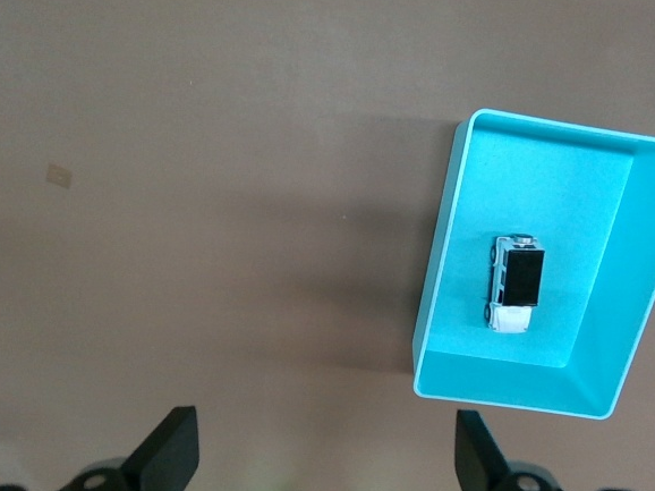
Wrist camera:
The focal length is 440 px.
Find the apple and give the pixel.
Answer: Not in this picture
Locate the bin and estimate the distance from the camera (cm).
Answer: (442, 260), 45.8cm
